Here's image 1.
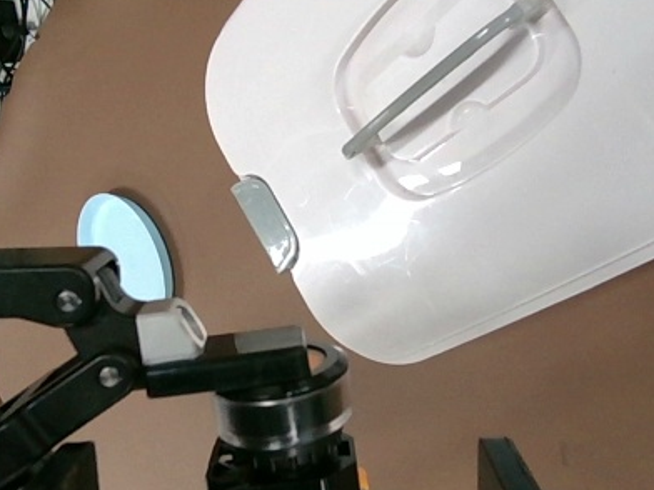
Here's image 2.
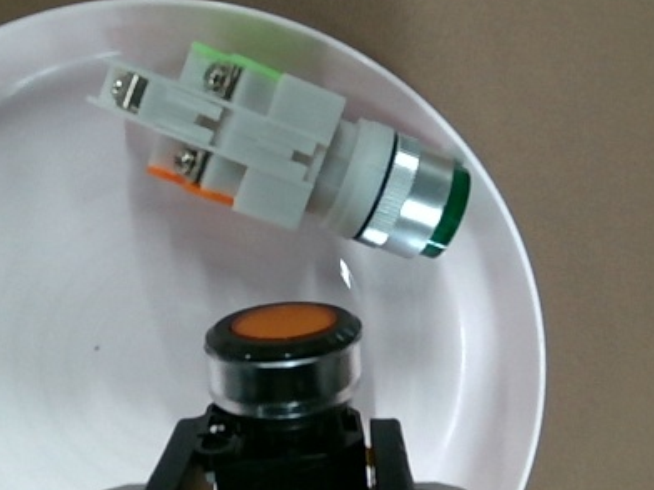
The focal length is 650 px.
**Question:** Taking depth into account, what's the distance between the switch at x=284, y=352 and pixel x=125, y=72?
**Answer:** ~6.5 centimetres

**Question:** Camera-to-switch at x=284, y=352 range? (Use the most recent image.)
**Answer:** ~13.5 centimetres

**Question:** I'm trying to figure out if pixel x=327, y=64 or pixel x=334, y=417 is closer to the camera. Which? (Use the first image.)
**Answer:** Pixel x=334, y=417

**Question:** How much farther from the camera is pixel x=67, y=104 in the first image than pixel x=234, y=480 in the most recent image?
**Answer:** 66.4 centimetres

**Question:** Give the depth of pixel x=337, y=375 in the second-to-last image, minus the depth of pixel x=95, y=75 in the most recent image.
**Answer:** 5.9 centimetres

